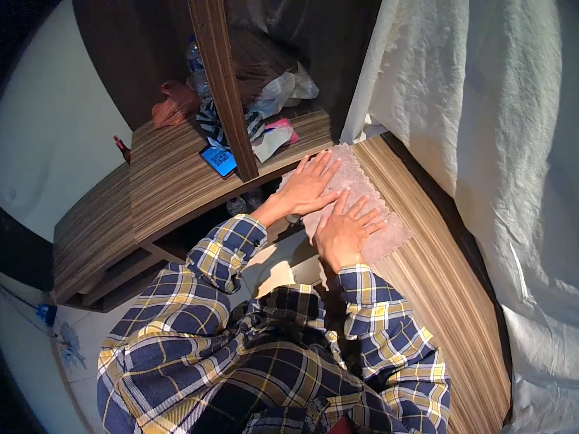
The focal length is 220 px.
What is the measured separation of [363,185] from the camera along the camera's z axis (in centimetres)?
44.5

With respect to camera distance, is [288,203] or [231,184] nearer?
[288,203]

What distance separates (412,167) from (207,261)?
1.571 ft

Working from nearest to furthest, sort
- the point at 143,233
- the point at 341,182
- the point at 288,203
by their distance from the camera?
1. the point at 288,203
2. the point at 341,182
3. the point at 143,233

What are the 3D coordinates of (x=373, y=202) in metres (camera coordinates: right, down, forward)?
(0.170, -0.031, 0.429)

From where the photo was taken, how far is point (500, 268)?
0.261 metres

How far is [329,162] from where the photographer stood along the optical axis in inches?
18.50

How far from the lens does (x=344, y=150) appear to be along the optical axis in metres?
0.485

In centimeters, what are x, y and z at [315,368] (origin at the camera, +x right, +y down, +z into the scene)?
(2.2, 15.2, 18.5)

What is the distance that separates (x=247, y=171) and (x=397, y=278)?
1.488 feet

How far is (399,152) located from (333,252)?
0.330 m

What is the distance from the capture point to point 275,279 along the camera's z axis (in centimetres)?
112.2

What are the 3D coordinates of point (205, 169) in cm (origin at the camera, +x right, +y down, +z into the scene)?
(-27.2, -14.9, 66.3)

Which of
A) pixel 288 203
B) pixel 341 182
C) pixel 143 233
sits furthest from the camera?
pixel 143 233

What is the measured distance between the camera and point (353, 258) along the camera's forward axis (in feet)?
1.012

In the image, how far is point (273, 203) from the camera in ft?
1.276

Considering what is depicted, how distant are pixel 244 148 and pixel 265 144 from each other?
153 millimetres

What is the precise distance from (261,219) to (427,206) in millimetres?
349

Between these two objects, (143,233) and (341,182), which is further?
(143,233)

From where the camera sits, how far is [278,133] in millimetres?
663

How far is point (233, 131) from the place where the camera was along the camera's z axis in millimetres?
447

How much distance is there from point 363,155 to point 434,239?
24.7 centimetres
